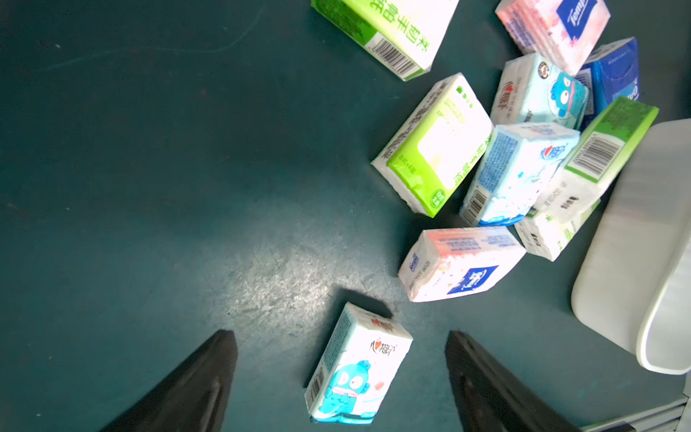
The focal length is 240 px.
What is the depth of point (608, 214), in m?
0.24
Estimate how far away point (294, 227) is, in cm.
15.9
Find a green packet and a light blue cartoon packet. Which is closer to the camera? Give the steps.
Green packet: pixel (399, 29), depth ≈ 13.0 cm
Light blue cartoon packet: pixel (368, 347), depth ≈ 16.3 cm
Comparison: 13.0 < 16.3
Answer: green packet
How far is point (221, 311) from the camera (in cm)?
15.4
